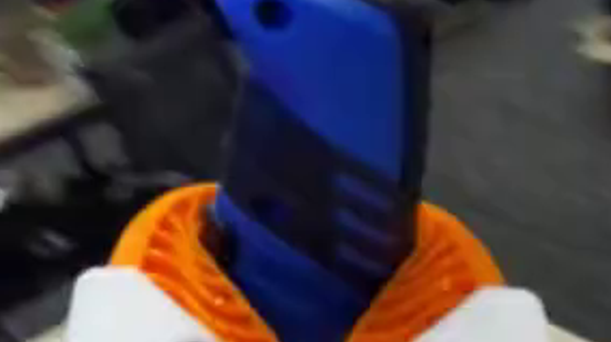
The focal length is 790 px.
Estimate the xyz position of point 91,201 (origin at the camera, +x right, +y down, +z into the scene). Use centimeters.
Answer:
(-74.4, 10.4, 272.7)

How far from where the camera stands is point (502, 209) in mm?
2595

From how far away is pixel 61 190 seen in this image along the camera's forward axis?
9.388 feet

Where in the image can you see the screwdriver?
(317, 173)

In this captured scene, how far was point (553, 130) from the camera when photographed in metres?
3.041

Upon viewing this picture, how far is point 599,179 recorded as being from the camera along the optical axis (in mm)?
2664

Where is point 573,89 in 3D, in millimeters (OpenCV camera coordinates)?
(1137, -350, 3359)

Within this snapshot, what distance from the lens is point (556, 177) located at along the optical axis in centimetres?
271.5

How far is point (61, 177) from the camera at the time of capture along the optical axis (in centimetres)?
296.5

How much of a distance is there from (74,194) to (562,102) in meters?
1.983

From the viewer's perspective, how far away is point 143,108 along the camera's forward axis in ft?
6.447

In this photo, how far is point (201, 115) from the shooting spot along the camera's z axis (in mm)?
2050
